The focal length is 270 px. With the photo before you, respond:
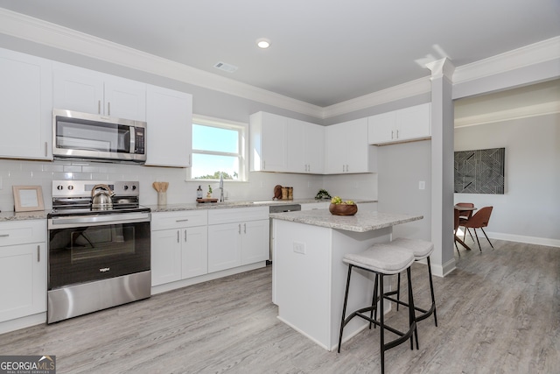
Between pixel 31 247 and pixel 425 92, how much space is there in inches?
190

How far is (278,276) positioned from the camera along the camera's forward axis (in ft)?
7.77

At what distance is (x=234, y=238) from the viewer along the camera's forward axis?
3404 mm

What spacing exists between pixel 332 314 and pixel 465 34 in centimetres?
301

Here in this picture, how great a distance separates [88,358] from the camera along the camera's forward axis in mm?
1812

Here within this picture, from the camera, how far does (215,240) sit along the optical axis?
10.6 ft

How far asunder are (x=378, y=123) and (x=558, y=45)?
6.71 feet

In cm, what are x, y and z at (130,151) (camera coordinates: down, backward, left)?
(-37, -283, 156)

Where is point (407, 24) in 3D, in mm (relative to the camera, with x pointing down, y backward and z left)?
(-1550, -2584, -1219)

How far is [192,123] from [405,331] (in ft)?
10.5

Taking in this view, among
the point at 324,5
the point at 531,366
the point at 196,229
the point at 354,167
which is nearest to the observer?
the point at 531,366

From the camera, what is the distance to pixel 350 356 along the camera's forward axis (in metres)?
1.84

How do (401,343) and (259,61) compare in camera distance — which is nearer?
(401,343)

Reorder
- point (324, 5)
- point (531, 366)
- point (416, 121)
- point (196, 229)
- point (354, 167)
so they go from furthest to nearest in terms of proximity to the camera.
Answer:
point (354, 167) → point (416, 121) → point (196, 229) → point (324, 5) → point (531, 366)

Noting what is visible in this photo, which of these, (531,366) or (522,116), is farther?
(522,116)

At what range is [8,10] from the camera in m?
2.41

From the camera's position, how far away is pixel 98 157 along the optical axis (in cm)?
265

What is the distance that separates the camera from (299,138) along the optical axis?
464cm

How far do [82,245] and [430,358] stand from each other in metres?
2.85

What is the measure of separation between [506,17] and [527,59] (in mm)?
928

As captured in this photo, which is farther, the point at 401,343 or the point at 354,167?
the point at 354,167

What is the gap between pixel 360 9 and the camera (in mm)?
2361

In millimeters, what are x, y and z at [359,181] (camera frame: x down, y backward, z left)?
(-95, -4902, -1439)
